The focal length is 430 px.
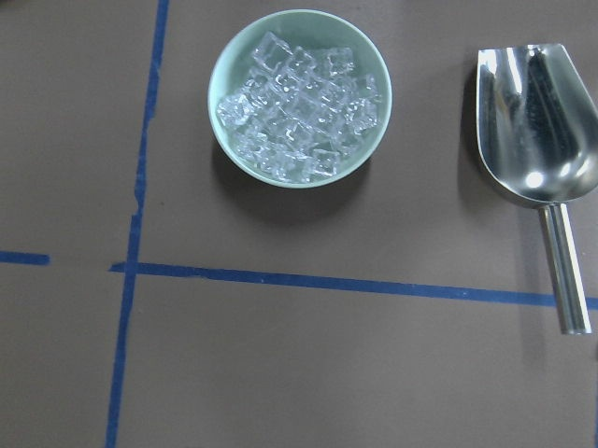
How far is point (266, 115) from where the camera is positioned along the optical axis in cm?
33.9

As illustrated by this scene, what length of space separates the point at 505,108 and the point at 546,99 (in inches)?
1.36

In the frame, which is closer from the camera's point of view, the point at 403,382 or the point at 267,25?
the point at 267,25

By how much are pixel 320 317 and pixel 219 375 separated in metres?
0.10

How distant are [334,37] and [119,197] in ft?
0.74

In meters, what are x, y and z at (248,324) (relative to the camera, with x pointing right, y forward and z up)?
(-0.044, 0.365, -0.086)

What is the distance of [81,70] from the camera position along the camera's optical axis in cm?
38.5

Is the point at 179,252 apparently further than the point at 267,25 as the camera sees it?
Yes

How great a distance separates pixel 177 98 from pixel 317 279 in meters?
0.20

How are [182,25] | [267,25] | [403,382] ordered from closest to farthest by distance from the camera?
[267,25] < [403,382] < [182,25]

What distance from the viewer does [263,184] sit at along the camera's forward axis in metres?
0.37

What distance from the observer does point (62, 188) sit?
14.87 inches

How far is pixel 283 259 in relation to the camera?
0.37 meters

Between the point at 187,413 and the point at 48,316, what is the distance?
14.5cm

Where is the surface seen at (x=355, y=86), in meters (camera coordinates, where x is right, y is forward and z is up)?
(0.043, 0.339, 0.107)

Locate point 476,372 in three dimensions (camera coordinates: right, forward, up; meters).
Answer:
(0.146, 0.358, -0.125)

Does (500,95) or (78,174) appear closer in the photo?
(500,95)

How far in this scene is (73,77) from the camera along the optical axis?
0.39 meters

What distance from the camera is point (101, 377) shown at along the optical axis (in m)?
0.37

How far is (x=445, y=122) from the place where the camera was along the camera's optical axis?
14.66 inches

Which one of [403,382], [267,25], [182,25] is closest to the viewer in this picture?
[267,25]

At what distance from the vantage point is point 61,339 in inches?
14.52
